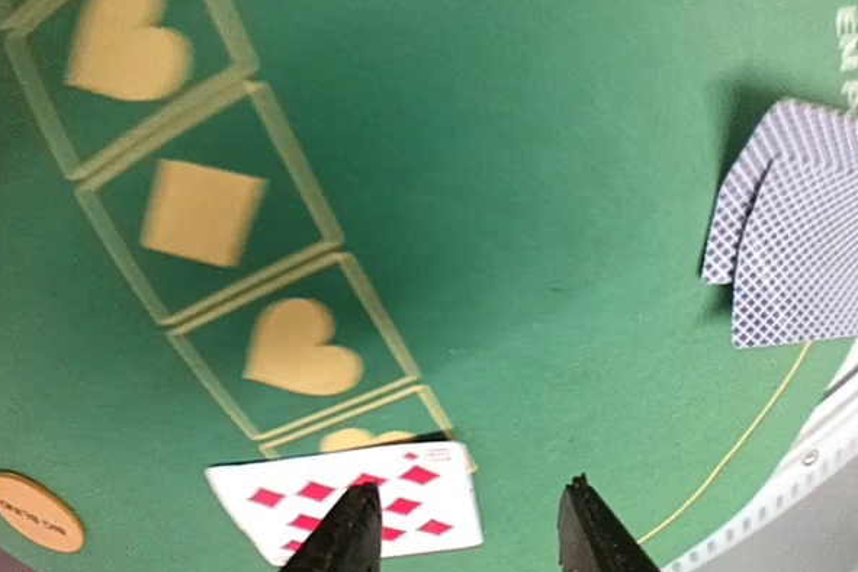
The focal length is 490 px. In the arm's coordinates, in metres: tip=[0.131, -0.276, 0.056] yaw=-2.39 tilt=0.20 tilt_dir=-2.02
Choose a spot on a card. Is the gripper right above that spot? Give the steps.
Card: at (275, 500)
Going straight down, the gripper lands at: (442, 384)
Gap right in the image ≈ -0.059 m
Gap up in the image ≈ -0.046 m
Image right, in the arm's axes = (cos(yaw), sin(yaw)) = (cos(-2.39), sin(-2.39)) = (-0.731, -0.683)
Image up, in the arm's axes = (-sin(yaw), cos(yaw)) = (0.683, -0.731)
Move = gap right × image right + gap up × image up = -0.059 × (-0.731, -0.683) + (-0.046) × (0.683, -0.731) = (0.012, 0.074) m
New position = tip + move = (0.131, -0.276) + (0.012, 0.074) = (0.143, -0.202) m
Distance to move = √(0.012² + 0.074²) = 0.075 m
Lined up (within 0.02 m)? 0.075 ≥ 0.02, so no
